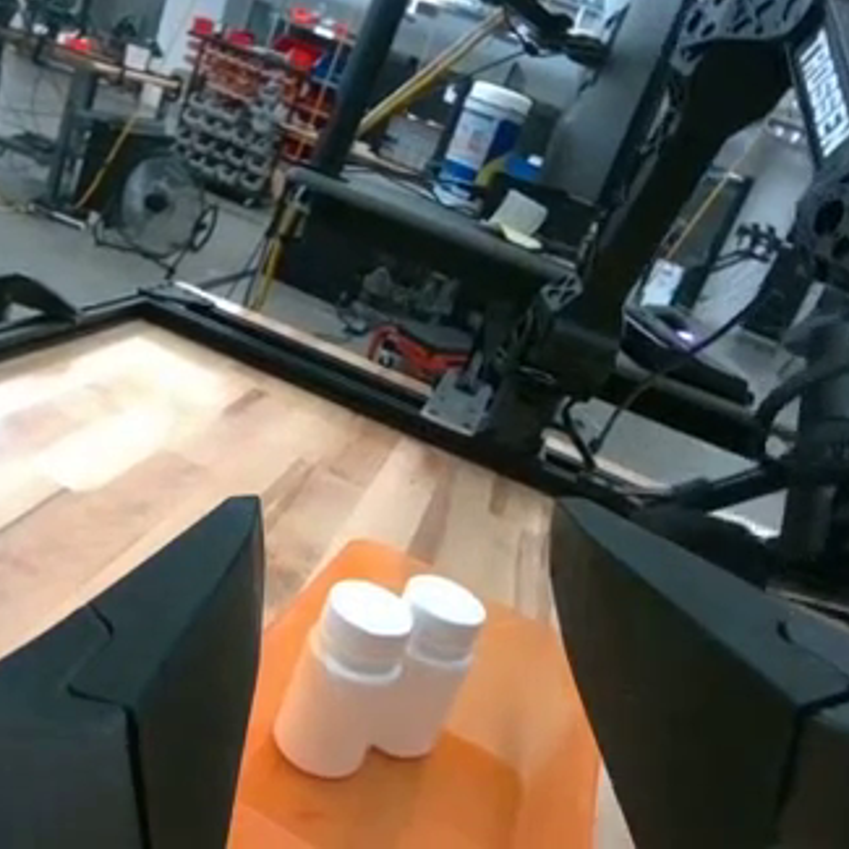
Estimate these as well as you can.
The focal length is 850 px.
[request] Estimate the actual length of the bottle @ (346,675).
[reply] I'd put the bottle @ (346,675) at 7.9 centimetres.
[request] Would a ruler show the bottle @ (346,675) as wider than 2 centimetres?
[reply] Yep.
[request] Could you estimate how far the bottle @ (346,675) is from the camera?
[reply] 32.3 centimetres.
